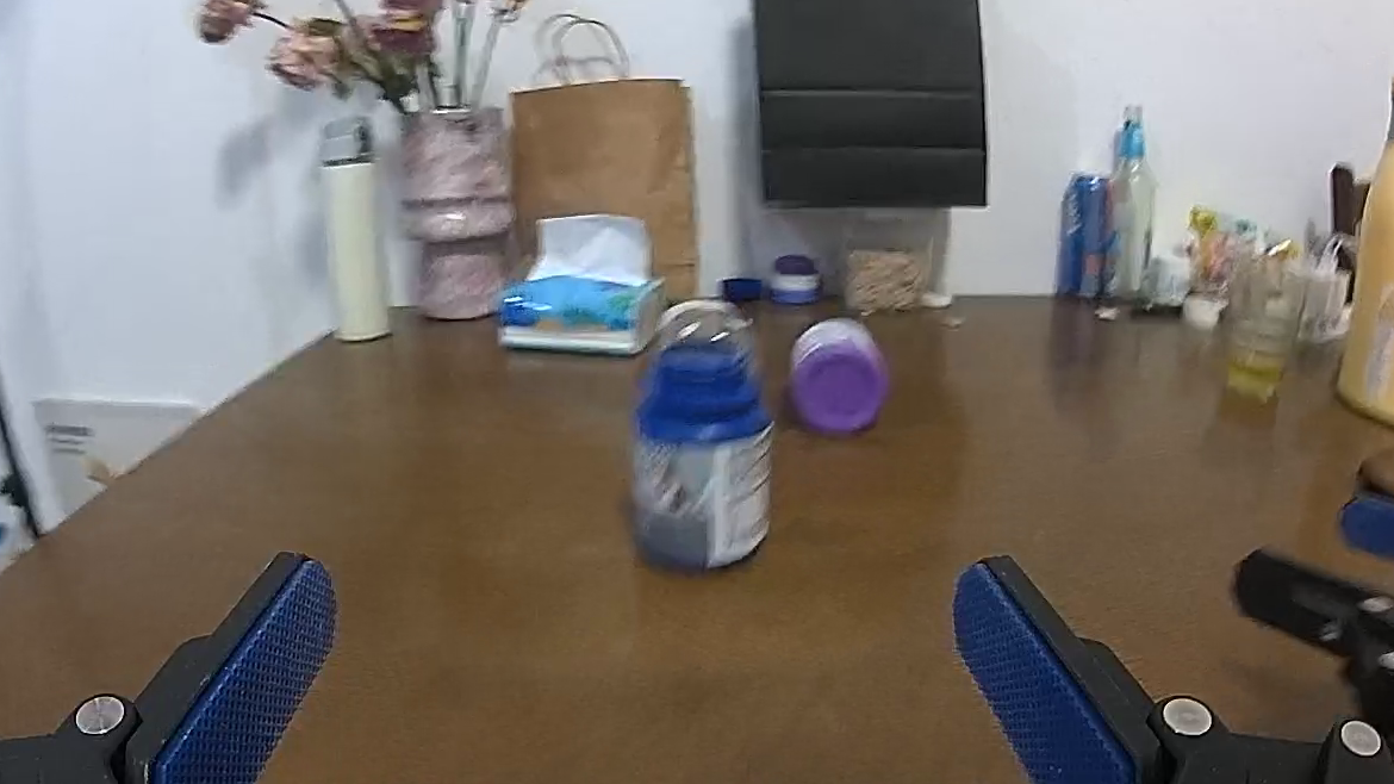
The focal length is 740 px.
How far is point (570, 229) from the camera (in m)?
0.723
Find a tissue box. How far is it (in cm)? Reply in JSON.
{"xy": [578, 311], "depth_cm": 66.3}
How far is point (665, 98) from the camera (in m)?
0.803
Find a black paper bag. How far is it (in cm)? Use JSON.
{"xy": [869, 64], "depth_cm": 71.4}
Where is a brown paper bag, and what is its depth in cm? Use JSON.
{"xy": [604, 170], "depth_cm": 81.9}
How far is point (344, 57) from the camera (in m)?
0.706
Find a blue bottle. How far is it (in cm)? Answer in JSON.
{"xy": [702, 465], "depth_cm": 31.6}
